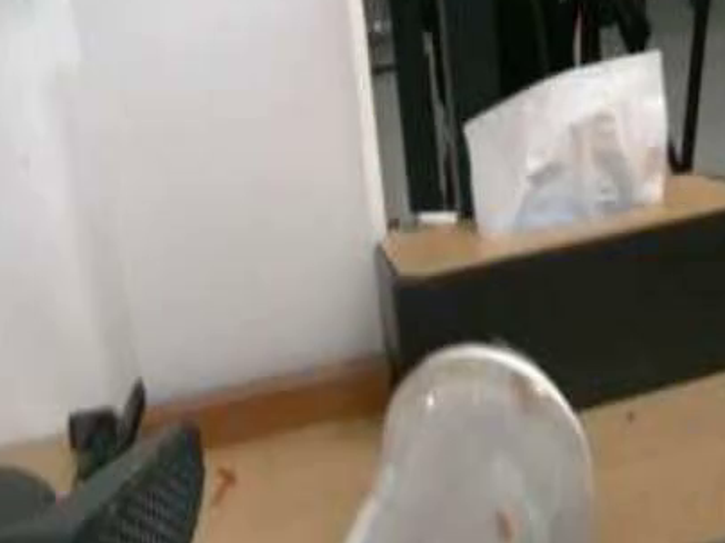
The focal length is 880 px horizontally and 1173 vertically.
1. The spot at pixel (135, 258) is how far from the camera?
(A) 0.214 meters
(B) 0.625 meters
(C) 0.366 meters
(B) 0.625 meters
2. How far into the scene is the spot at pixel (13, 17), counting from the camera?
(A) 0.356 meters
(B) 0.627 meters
(B) 0.627 meters
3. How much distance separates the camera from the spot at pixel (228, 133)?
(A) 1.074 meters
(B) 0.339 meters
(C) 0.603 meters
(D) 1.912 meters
(C) 0.603 meters
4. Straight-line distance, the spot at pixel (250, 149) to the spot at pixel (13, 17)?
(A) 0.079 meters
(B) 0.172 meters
(B) 0.172 meters
